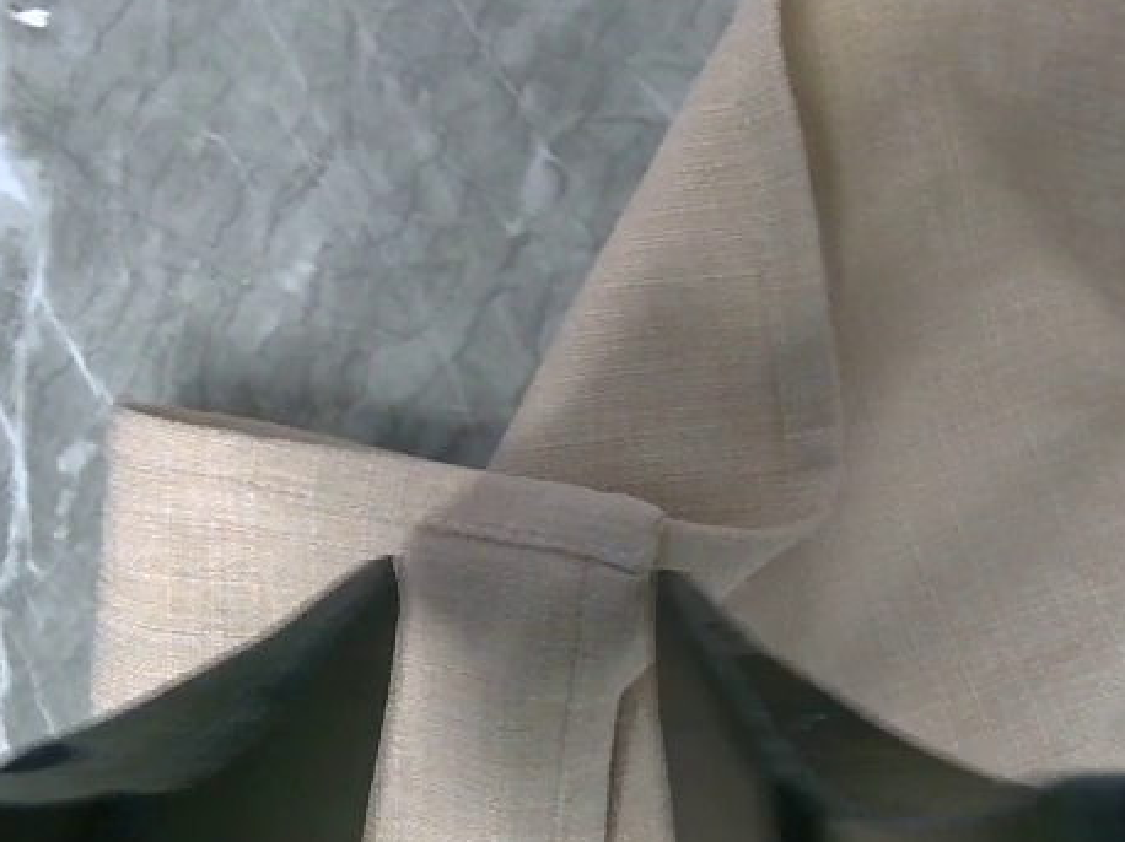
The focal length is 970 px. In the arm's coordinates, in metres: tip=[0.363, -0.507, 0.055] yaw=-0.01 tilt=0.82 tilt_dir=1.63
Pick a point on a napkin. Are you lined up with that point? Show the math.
Napkin: pixel (961, 366)
Going straight down, the gripper lands at: (529, 574)
Error right in the picture ≈ 0.075 m
Error up in the picture ≈ 0.036 m
Picture right, in the arm's axes = (cos(yaw), sin(yaw)) = (cos(-0.01), sin(-0.01)) = (1.000, -0.010)
Picture up, in the arm's axes = (-sin(yaw), cos(yaw)) = (0.010, 1.000)
Move = error right × picture right + error up × picture up = 0.075 × (1.000, -0.010) + 0.036 × (0.010, 1.000) = (0.075, 0.035) m
Target = tip + move = (0.363, -0.507) + (0.075, 0.035) = (0.438, -0.472) m
Length of the move = √(0.075² + 0.035²) = 0.083 m
Lined up (within 0.02 m)? 0.083 ≥ 0.02, so no
